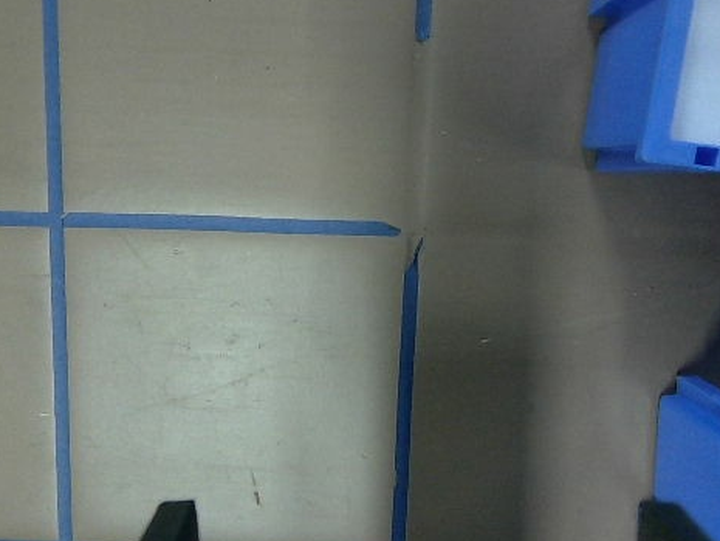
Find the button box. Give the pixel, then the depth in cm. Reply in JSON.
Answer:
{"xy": [649, 68], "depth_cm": 35.4}

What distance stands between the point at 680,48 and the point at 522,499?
0.31 metres

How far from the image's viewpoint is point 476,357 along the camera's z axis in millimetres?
488

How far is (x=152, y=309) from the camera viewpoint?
0.48 metres

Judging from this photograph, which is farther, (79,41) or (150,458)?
(150,458)

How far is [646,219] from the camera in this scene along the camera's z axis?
0.48 meters

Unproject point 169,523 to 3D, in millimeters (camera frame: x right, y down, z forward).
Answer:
(-35, 46, 129)

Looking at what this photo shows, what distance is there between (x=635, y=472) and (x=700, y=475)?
76 mm

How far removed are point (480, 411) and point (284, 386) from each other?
13.7 cm

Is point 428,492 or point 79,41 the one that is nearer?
point 79,41

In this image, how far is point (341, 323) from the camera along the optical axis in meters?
0.48

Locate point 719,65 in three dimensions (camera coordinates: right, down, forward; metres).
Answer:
(0.221, -0.126, 0.448)

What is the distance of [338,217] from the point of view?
477mm

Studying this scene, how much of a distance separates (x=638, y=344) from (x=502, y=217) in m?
0.13

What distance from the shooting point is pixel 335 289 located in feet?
1.58

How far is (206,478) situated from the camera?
50.0 cm

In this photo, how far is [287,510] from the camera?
503 mm
